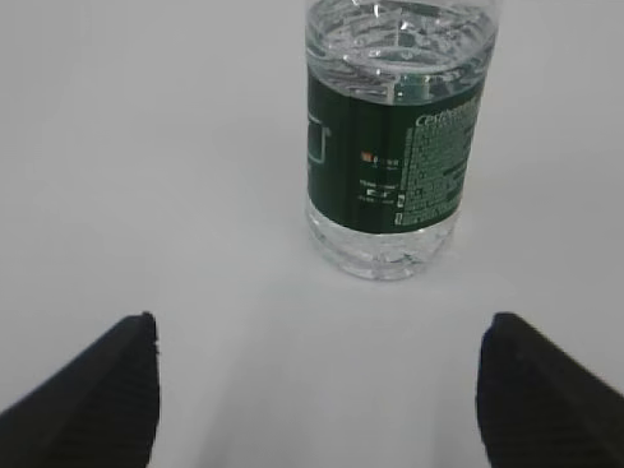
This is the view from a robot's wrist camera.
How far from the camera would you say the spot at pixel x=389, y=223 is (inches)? 8.5 in.
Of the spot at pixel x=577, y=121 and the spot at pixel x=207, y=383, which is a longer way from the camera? The spot at pixel x=577, y=121.
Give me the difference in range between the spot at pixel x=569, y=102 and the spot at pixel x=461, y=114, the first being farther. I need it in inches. 5.4 in.
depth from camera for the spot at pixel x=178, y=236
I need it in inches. 10.1 in.
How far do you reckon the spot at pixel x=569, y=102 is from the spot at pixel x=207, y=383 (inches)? 9.6 in.
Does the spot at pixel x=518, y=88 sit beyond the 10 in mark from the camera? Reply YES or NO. YES.
